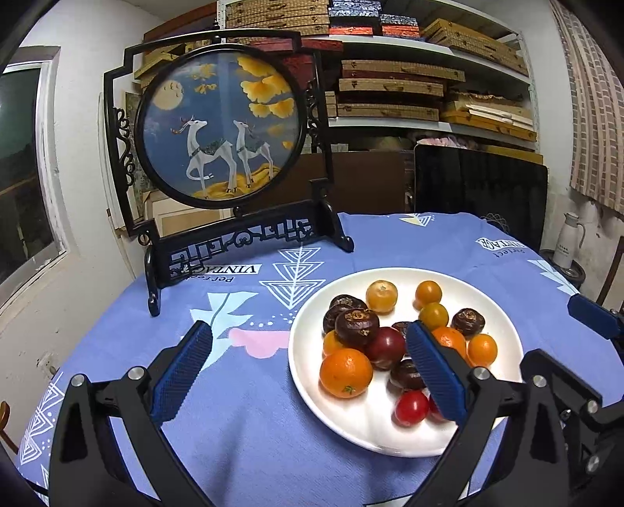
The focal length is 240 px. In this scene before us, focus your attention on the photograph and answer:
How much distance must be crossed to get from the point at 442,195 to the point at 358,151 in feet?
1.508

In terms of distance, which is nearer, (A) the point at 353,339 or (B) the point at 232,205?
(A) the point at 353,339

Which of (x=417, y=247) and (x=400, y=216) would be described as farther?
(x=400, y=216)

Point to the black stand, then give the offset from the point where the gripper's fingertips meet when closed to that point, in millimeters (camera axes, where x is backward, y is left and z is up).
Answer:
(242,241), offset (-306, 124, 62)

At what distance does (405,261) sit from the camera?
0.408 metres

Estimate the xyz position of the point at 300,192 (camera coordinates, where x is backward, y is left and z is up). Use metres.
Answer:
(-1.157, 0.041, 0.314)

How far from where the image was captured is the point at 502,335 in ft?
0.648

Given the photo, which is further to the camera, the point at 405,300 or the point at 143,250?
the point at 143,250

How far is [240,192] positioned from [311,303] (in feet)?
0.798

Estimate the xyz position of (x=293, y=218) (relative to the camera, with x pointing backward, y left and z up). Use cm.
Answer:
(-47.1, 3.1, 7.5)

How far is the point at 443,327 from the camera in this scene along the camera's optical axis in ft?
0.663

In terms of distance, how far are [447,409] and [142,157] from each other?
1.478 feet

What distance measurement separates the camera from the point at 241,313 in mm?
319

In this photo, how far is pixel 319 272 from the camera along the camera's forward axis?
406 millimetres

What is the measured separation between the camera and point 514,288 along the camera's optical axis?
0.925ft

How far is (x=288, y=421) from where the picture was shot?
6.98 inches

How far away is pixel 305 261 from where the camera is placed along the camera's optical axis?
44.4cm

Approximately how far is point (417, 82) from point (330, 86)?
43.9 cm
